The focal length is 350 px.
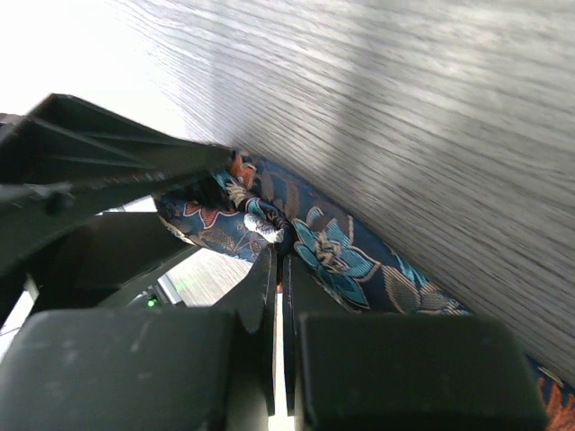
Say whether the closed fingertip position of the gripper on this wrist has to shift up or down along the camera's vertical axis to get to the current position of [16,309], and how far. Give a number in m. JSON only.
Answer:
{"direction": "down", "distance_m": 0.022}

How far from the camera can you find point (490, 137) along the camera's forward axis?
0.079 m

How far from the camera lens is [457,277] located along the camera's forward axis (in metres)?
0.098

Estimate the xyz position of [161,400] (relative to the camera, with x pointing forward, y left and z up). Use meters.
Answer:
(0.029, 0.011, -0.016)

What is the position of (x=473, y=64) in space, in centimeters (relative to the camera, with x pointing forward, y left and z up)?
(7.7, -4.1, 3.3)

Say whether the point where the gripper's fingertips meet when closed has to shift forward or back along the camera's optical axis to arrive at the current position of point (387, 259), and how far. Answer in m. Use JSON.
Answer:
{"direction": "back", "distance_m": 0.039}

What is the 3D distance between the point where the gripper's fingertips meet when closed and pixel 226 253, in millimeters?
26

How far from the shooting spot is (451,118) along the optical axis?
0.278ft

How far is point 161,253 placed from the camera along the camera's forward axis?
17.2cm

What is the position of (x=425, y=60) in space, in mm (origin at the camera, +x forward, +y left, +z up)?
(85, -33, 38)

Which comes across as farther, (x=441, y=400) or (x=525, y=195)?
(x=525, y=195)

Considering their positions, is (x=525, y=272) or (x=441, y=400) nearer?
(x=441, y=400)

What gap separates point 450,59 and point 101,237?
16.9 centimetres

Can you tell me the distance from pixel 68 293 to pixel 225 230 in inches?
2.85

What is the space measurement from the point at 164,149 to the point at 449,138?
0.118 metres

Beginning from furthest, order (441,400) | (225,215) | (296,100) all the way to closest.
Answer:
(225,215), (296,100), (441,400)

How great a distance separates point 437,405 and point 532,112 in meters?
0.067

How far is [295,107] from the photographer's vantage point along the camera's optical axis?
0.130m

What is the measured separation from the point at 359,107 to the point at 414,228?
40mm

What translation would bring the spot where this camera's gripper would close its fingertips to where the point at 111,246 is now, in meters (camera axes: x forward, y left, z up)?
(0.022, 0.084, 0.003)

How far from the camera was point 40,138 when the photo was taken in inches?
5.36

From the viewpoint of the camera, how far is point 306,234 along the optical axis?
131mm

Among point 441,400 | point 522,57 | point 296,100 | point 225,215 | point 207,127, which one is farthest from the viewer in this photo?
point 207,127

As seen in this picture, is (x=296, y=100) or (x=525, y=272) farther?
(x=296, y=100)

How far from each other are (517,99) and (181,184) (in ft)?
0.402

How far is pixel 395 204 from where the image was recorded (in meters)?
0.107

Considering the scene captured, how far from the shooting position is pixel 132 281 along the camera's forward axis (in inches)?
6.28
